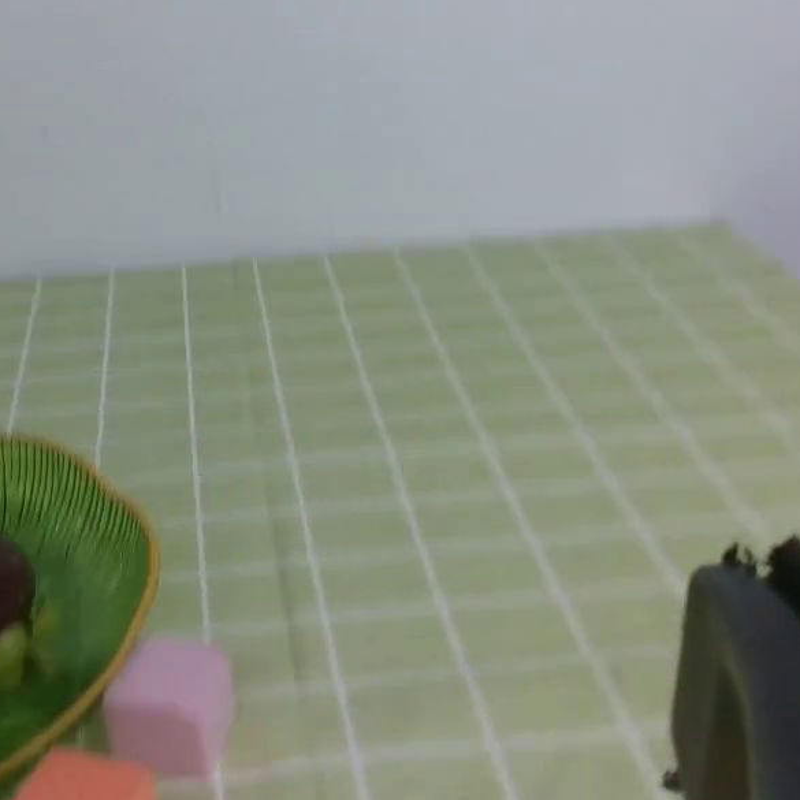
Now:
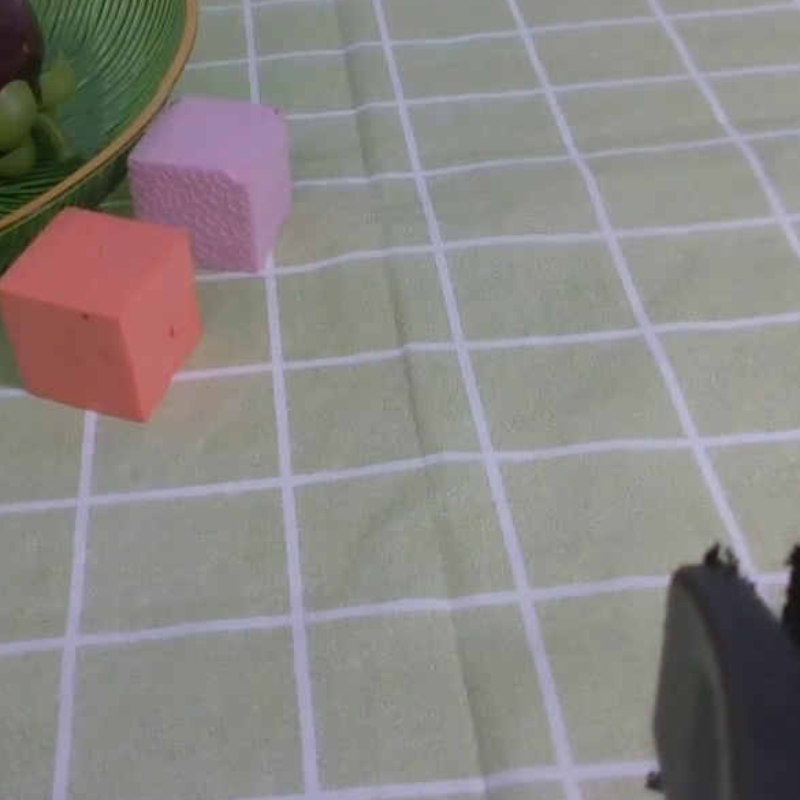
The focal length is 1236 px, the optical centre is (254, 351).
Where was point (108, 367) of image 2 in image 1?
out of view
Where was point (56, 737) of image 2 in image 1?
out of view
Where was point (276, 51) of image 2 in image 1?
[223, 566]
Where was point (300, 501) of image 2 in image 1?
out of view
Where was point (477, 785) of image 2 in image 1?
out of view
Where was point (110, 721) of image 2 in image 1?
out of view
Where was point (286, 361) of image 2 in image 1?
out of view
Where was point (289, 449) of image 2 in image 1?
out of view
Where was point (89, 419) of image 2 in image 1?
out of view
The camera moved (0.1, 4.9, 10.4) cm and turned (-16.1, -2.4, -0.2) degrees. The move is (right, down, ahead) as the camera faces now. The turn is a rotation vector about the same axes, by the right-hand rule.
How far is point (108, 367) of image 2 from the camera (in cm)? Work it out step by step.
Same point in image 1: out of view, so can't triangulate
Depth ≈ 30.4 cm
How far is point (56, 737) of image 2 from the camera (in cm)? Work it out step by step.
Same point in image 1: out of view, so can't triangulate
Depth ≈ 25.2 cm
